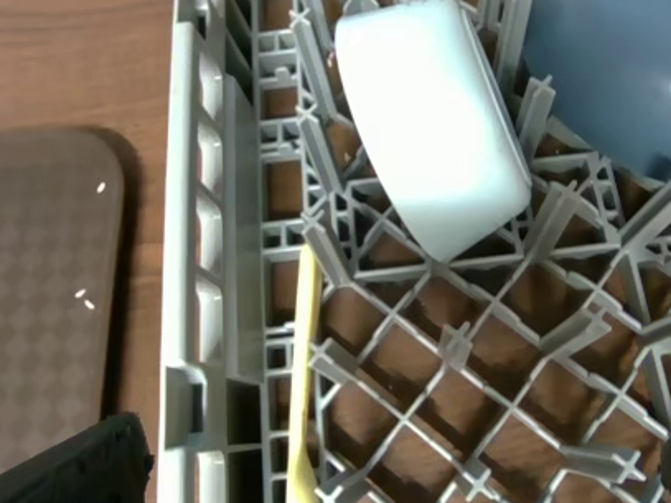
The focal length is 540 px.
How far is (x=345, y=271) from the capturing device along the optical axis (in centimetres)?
27.7

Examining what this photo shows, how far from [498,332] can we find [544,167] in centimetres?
9.9

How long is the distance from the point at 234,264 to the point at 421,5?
143mm

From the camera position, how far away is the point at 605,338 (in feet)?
0.90

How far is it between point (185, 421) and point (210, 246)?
7.8cm

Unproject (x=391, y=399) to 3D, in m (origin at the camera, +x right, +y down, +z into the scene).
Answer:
(0.031, 0.080, 0.284)

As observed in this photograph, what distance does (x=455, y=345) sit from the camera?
0.20 m

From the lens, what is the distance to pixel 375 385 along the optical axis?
0.945ft

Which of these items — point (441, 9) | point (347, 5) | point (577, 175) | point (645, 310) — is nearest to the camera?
point (441, 9)

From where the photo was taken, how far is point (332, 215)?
1.004ft

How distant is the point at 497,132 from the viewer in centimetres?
19.6

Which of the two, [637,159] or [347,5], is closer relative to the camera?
[637,159]

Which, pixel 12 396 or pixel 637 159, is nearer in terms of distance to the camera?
pixel 637 159

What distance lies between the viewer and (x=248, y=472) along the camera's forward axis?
10.43 inches

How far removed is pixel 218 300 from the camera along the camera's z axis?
24.3cm

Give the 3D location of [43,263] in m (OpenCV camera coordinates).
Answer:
(-0.174, 0.007, 0.344)

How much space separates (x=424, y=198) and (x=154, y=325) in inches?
7.66

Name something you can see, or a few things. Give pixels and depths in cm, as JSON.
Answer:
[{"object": "yellow spoon", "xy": [304, 398], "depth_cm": 26.0}, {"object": "white bowl", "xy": [431, 124], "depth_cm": 19.3}]
